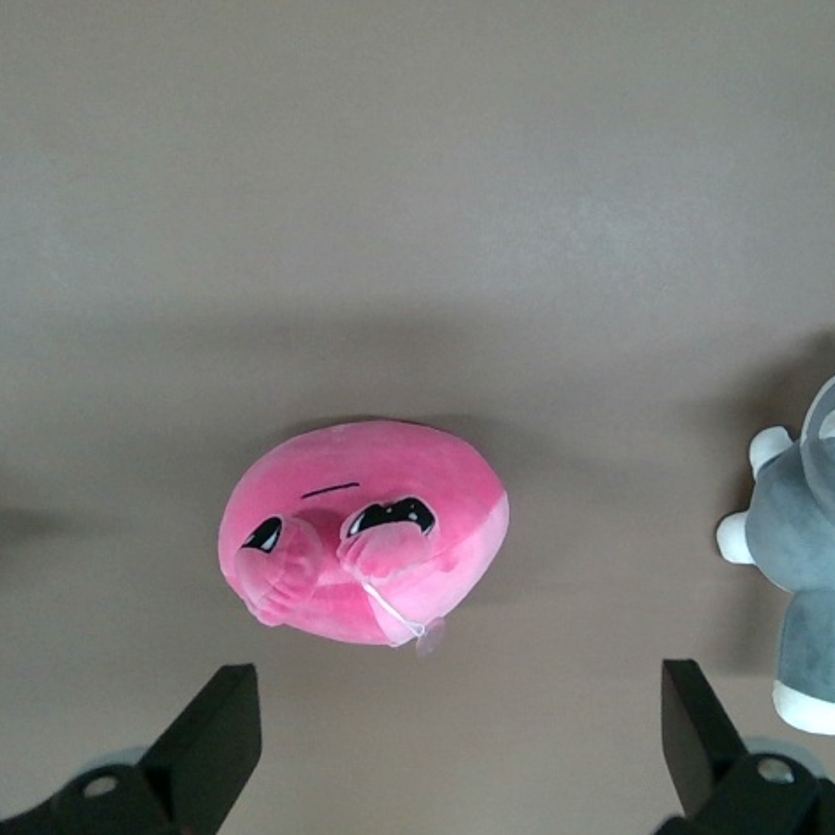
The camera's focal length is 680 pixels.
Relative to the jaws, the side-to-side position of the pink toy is 60 mm to the left.
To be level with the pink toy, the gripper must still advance 183 mm.
